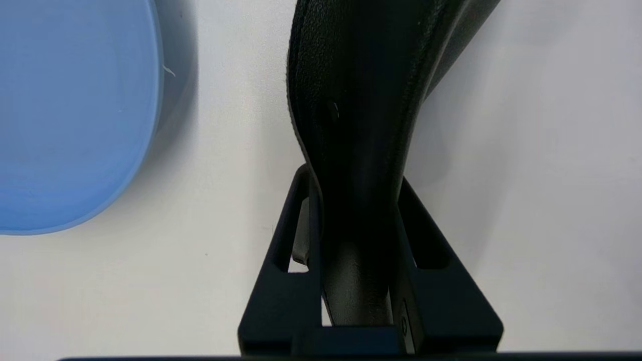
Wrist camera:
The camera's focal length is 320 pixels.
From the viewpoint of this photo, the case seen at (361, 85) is 2.9 inches away.
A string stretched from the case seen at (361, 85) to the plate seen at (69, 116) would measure 6.8 inches.
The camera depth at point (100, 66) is 6.2 inches.
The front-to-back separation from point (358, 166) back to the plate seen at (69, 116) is 3.5 inches.
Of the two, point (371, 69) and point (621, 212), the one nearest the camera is point (371, 69).
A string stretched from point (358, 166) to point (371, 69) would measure 0.9 inches.
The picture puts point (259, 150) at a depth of 6.8 inches.
